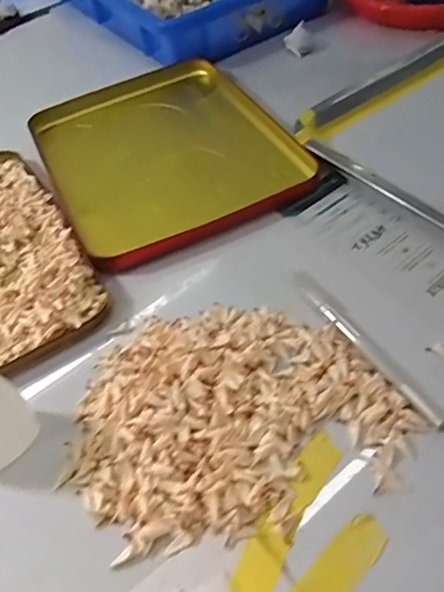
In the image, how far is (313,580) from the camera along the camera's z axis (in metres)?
0.24

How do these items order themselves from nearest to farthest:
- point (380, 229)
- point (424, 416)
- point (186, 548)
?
1. point (186, 548)
2. point (424, 416)
3. point (380, 229)

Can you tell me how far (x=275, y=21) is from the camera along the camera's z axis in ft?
1.95

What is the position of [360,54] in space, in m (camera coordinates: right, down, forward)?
(0.147, -0.255, 0.553)

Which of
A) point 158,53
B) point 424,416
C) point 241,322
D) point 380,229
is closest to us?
point 424,416

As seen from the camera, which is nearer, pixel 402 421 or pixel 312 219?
pixel 402 421

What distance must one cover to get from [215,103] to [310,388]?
342 millimetres

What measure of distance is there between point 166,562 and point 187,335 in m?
0.13

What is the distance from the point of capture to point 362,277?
36.6 centimetres

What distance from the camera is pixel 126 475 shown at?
0.915 ft

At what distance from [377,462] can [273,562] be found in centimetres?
7.3

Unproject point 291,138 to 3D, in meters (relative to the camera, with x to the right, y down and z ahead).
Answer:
(0.060, -0.135, 0.452)

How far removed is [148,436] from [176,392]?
0.095 ft

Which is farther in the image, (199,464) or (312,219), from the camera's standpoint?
(312,219)

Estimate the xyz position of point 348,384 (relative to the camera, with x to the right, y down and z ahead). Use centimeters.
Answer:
(7.3, 5.1, 30.2)

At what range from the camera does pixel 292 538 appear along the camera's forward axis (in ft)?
0.84

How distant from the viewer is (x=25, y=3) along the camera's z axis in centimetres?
75.9

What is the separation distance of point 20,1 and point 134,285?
0.60 m

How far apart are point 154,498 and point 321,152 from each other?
29.7cm

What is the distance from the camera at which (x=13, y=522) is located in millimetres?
286

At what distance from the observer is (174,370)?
0.32 meters

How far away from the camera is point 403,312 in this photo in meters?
0.34

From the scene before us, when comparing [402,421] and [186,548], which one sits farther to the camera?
[402,421]
